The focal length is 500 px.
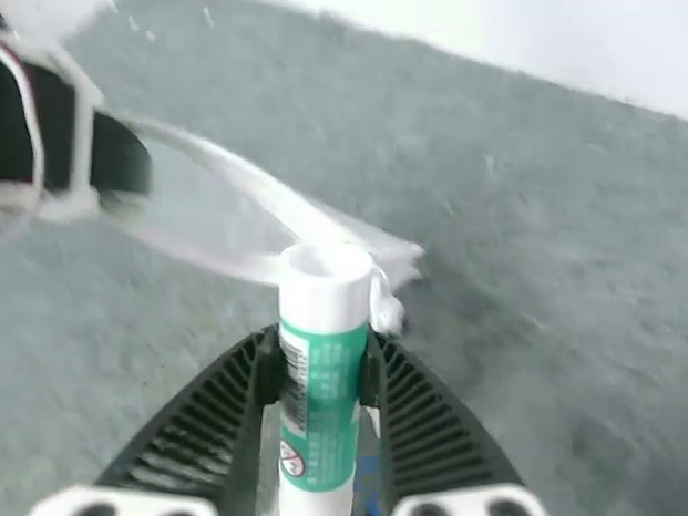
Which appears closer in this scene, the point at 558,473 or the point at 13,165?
the point at 13,165

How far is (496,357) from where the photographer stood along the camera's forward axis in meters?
0.318

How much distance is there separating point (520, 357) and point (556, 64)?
26.8 cm

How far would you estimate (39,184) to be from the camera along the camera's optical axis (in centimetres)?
14.0

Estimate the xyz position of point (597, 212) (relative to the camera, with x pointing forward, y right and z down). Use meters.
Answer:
(0.380, 0.194, -0.035)

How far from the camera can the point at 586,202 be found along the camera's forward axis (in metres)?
0.386

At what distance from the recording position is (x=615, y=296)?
33.9 cm

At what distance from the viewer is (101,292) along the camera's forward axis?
0.405 metres

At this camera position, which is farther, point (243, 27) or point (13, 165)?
point (243, 27)

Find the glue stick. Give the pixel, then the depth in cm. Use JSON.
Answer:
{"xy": [320, 373], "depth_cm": 11.7}

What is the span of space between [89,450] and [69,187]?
25.2cm

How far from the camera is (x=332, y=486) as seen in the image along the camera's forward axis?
13.1cm

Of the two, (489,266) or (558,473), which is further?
(489,266)

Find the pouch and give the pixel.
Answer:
(243,207)

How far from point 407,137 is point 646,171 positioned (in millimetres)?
195

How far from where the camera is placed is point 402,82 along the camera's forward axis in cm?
49.5

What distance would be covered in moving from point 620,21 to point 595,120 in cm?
8.2

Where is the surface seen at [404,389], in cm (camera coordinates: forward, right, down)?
(10.8, 1.3, 2.8)

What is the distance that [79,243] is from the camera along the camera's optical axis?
0.436 meters
